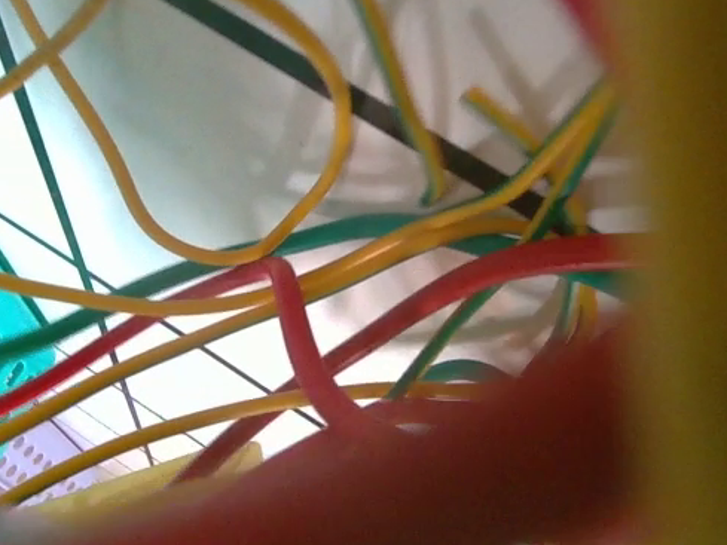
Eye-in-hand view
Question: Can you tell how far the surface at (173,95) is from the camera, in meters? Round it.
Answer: 0.08 m.

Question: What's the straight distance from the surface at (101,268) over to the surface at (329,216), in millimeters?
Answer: 87 mm.

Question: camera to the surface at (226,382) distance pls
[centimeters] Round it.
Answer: 16 cm.

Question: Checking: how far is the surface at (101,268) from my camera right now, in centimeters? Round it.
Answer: 15 cm.

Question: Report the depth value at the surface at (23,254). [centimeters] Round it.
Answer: 17 cm.

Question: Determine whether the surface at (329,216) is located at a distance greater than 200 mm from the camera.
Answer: No.

